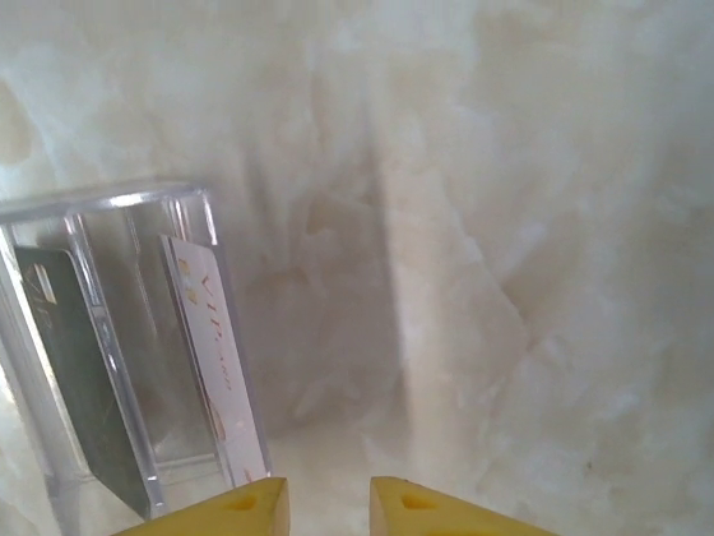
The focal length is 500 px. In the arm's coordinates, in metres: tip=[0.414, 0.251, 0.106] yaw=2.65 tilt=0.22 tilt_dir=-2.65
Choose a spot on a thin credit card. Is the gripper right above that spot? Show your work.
Thin credit card: pixel (56, 303)
Where the gripper would land: (296, 341)
Error right in the picture ≈ -0.070 m
Error up in the picture ≈ 0.024 m
Picture right, in the arm's axes = (cos(yaw), sin(yaw)) = (cos(2.65), sin(2.65)) = (-0.882, 0.472)
Picture up, in the arm's axes = (-sin(yaw), cos(yaw)) = (-0.472, -0.882)
Move = error right × picture right + error up × picture up = -0.070 × (-0.882, 0.472) + 0.024 × (-0.472, -0.882) = (0.050, -0.054) m
Target = tip + move = (0.414, 0.251) + (0.050, -0.054) = (0.464, 0.197) m
Distance to move = √(0.050² + (-0.054)²) = 0.074 m
Lined up (within 0.02 m)? 0.074 ≥ 0.02, so no
